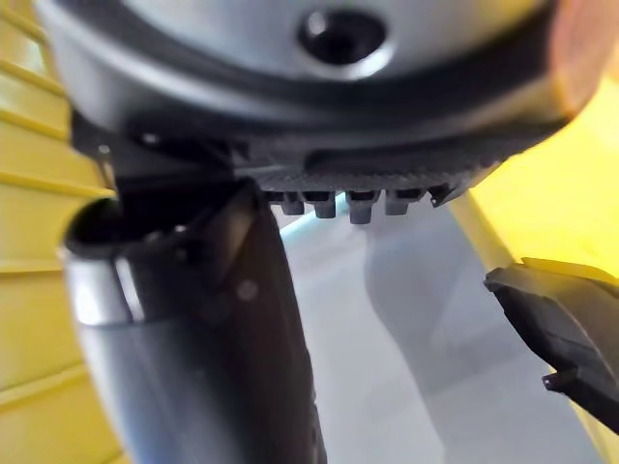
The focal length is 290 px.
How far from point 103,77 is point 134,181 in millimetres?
18

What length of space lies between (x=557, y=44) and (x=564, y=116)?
2.0 centimetres

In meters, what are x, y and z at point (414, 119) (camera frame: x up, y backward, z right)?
(0.023, -0.058, 0.019)

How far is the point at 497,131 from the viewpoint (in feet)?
0.205

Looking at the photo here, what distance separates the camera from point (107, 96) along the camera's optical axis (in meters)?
0.054

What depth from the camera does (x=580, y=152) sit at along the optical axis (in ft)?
0.449

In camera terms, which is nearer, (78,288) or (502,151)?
(78,288)

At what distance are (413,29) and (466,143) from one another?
0.025m

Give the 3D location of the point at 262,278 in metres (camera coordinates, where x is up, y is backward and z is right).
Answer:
(-0.009, -0.061, -0.011)

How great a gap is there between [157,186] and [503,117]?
0.233ft

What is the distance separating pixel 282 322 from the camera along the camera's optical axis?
2.63 inches

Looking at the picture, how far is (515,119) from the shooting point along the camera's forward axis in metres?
0.061

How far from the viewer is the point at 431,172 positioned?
0.070 meters

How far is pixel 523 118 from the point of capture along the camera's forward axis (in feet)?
0.202

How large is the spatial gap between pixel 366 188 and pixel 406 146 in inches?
0.86

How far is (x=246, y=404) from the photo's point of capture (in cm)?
5.9

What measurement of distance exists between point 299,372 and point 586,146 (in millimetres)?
161

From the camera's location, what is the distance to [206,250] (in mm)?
50

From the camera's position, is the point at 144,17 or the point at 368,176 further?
the point at 368,176

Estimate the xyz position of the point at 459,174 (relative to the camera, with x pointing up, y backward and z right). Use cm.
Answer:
(1.5, -7.2, 3.5)
